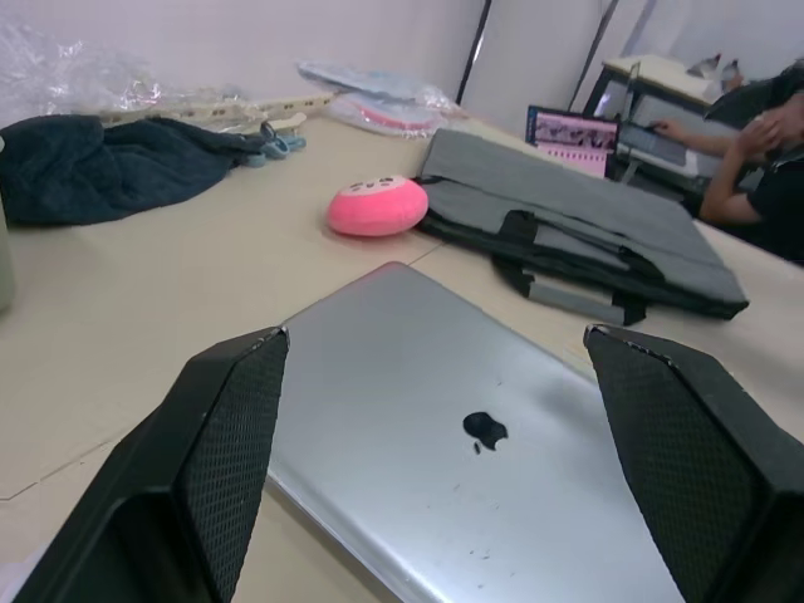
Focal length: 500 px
In the real world, the longest dimension of the pink plush is about 9.9cm.
From the image, the width of the pink plush is estimated at 5.5cm.
The apple logo at pixel <486, 430> and the pink plush at pixel <383, 206> are 24.2cm apart.
Measured from the camera, the pink plush is 47.6cm away.
